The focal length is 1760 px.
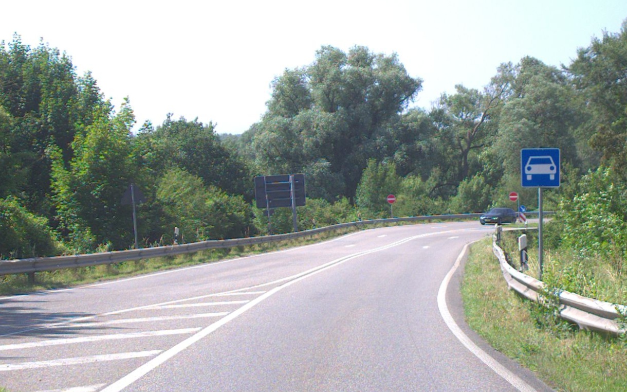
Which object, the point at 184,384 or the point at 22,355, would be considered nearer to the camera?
the point at 184,384

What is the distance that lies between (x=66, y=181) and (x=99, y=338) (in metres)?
51.6

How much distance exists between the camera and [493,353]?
64.1 feet

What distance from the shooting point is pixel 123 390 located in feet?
48.7

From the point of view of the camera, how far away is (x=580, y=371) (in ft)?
51.7

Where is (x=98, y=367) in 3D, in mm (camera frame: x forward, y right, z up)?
(17143, -2095, -1653)

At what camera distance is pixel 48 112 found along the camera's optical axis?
72687 mm

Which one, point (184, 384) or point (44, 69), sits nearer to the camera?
point (184, 384)

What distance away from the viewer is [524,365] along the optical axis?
17986 millimetres

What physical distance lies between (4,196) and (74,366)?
148 ft

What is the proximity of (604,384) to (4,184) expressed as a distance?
159 feet

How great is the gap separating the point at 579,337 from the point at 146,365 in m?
6.00

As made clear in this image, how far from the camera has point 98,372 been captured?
16.5m

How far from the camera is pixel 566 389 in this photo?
15224mm

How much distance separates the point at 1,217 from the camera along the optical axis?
52821 millimetres

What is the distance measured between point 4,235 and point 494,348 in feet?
112

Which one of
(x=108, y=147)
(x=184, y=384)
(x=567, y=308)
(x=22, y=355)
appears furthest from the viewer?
(x=108, y=147)

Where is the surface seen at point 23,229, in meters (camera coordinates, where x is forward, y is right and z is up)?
(53.07, -8.76, -1.00)

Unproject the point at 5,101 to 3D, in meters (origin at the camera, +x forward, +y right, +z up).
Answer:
(61.81, -10.81, 3.31)

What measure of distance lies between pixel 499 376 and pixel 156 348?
180 inches

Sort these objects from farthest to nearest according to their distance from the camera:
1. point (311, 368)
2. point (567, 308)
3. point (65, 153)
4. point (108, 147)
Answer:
point (65, 153) > point (108, 147) > point (567, 308) > point (311, 368)

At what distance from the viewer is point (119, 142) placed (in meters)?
67.9

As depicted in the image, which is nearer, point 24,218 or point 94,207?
point 24,218
